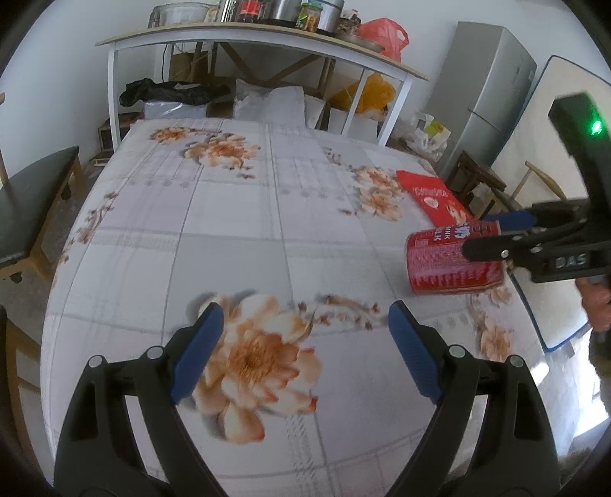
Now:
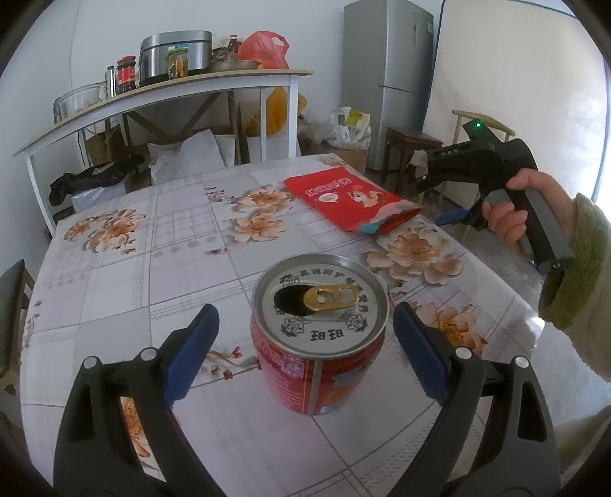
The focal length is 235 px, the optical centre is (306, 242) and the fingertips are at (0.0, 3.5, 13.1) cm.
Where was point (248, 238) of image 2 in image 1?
[373, 211]
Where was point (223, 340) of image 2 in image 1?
[364, 295]
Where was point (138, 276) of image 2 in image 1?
[264, 207]
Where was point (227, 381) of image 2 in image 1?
[367, 332]
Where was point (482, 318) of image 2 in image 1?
[517, 342]
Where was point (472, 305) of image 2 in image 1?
[514, 330]
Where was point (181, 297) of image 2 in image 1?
[319, 243]
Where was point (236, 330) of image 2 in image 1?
[373, 289]
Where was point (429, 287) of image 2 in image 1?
[493, 305]
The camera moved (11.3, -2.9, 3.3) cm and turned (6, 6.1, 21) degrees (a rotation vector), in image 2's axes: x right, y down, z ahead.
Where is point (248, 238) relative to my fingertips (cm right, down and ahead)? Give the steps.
In image 1: (373, 211)
Lens distortion: small
Corrected for the turn = (373, 211) rotated by (-6, -6.1, -21) degrees = (336, 219)
Disparity in x = 336 − 248 = 88 px
Pixels from centre = 336 − 306 = 30 px
Depth = (focal length × move right − pixels from centre × move ahead) / disparity = (235 × 11.3 − 30 × 3.3) / 88 = (2655.5 − 99) / 88 = 2556.5 / 88 = 29.1 cm
Right of the camera ≈ -7.4 cm
Down from the camera ≈ -0.6 cm
Offset = (right, down, depth) − fingertips = (-7.4, -0.6, 29.1) − (0.0, 3.5, 13.1) = (-7.4, -4.1, 16.0) cm
Is that point where the fingertips would close? no
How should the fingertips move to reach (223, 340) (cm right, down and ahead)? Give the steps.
In image 1: (364, 295)
Lens distortion: too large to triangulate
Depth ≈ 16.8 cm
Right of the camera ≈ -6.6 cm
Down from the camera ≈ 7.8 cm
Offset = (right, down, depth) − fingertips = (-6.6, 7.8, 16.8) − (0.0, 3.5, 13.1) = (-6.6, 4.3, 3.7) cm
Is that point where the fingertips would close? no
